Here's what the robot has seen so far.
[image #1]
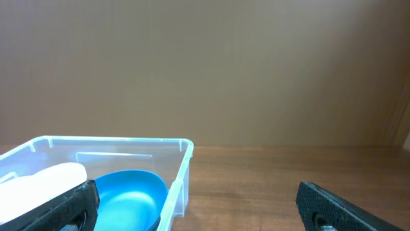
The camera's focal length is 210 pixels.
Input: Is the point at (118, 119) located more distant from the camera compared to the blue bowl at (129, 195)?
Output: yes
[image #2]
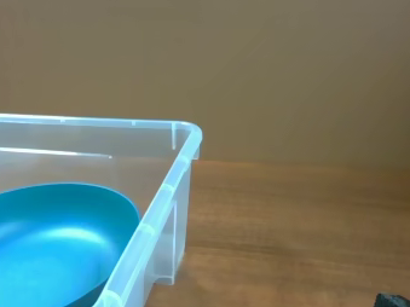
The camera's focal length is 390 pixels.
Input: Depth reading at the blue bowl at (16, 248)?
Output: 37.0 centimetres
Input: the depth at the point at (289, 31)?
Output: 55.2 centimetres
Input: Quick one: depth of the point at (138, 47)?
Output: 58.7 centimetres
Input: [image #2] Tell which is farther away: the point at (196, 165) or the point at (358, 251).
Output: the point at (196, 165)
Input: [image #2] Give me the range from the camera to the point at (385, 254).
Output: 41.5 centimetres
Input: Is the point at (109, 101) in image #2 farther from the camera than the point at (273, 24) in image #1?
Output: yes
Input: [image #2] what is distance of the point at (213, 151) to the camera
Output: 63.9 centimetres
